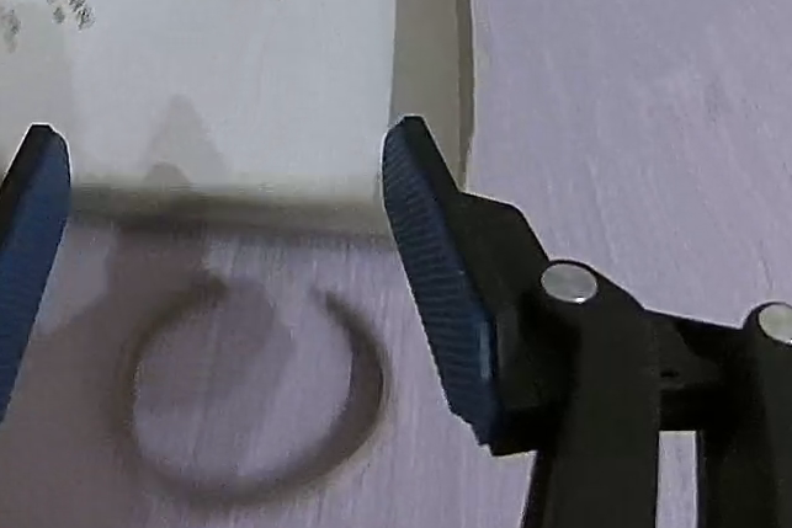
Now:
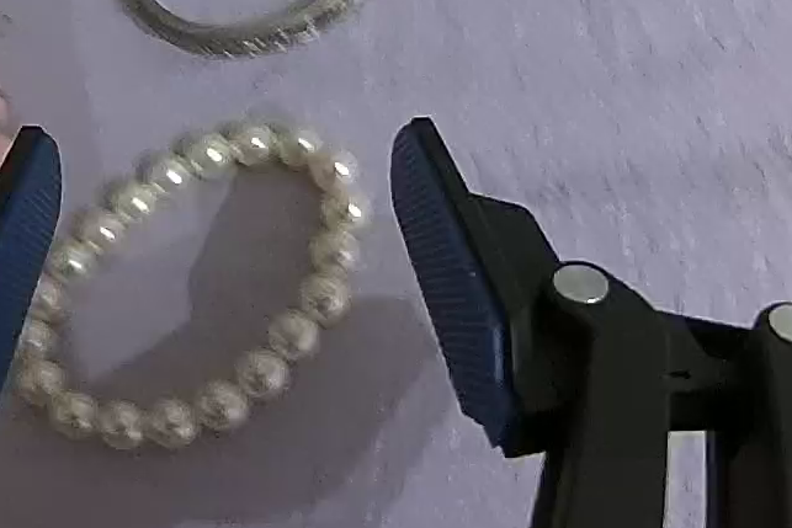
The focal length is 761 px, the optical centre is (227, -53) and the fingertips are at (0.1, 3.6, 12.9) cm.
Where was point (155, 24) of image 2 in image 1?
[147, 468]
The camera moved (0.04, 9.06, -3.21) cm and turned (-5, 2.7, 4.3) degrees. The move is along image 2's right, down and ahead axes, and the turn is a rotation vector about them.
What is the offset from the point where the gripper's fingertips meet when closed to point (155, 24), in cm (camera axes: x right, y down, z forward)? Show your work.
Same point in image 1: (147, 468)
Lens distortion: too large to triangulate
Depth by eye ≈ 18.9 cm
Right of the camera = (x - centre x) × depth / focal length = (155 - 227) × 18.9 / 761 = -1.8 cm
Down from the camera = (y - centre y) × depth / focal length = (24 - (-53)) × 18.9 / 761 = 1.9 cm
From the fingertips = (right, down, depth) - fingertips = (-1.8, 1.9, 18.9) - (0.1, 3.6, 12.9) = (-1.9, -1.7, 6.0) cm
If I closed now, would that point be between the fingertips? no
